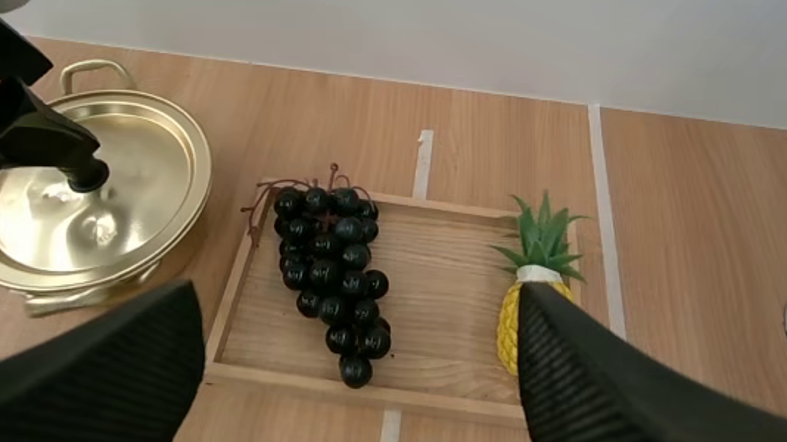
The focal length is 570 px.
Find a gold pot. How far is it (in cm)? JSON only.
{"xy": [61, 246], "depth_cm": 37.1}
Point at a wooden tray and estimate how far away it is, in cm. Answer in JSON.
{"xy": [441, 369], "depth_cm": 40.4}
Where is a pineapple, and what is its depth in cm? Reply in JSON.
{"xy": [543, 261], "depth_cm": 40.1}
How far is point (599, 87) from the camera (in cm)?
55.5
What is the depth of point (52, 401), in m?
0.07
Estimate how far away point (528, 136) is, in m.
0.55
